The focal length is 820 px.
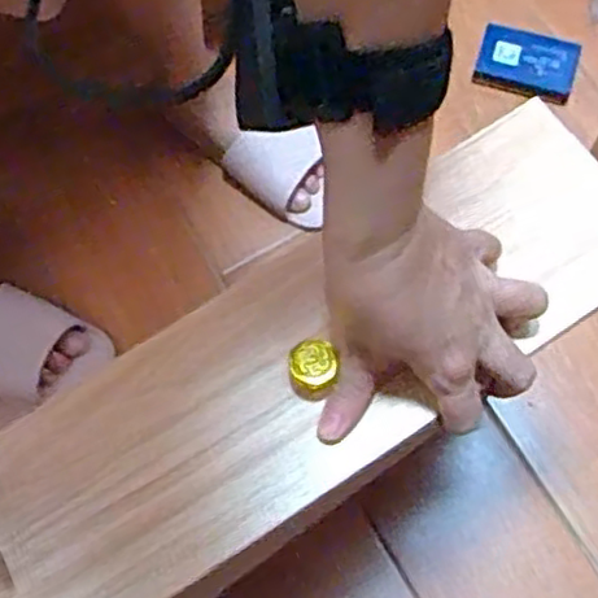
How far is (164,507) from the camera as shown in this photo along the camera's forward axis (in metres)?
0.397

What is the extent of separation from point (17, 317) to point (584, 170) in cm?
54.7

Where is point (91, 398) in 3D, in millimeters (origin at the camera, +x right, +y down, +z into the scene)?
(-109, 52, 426)

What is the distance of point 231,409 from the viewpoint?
0.412m

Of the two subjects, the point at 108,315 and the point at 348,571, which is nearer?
the point at 348,571

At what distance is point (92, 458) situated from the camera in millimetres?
410

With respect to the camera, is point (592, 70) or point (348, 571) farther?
point (592, 70)

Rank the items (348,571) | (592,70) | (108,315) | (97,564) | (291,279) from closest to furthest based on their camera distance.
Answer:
(97,564)
(291,279)
(348,571)
(108,315)
(592,70)

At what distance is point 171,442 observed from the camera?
0.411 metres

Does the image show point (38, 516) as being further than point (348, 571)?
No

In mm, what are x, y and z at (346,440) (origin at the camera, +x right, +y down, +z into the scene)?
(23, 69, 400)

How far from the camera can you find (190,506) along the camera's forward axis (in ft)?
1.295

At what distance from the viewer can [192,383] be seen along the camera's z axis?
0.423 m

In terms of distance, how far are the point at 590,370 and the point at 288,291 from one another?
47.2cm

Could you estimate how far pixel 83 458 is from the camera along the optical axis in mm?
410

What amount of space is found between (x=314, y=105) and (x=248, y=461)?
0.176 meters

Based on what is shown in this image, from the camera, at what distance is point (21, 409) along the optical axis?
0.765 metres

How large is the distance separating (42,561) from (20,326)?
0.435 metres

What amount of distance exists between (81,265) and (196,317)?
42.8 cm

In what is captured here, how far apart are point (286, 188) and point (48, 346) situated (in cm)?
28.2

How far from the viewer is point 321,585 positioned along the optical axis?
725 millimetres

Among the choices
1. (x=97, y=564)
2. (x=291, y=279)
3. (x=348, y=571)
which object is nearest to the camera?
(x=97, y=564)

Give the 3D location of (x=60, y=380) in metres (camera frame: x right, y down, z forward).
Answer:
(-0.229, 0.078, 0.781)
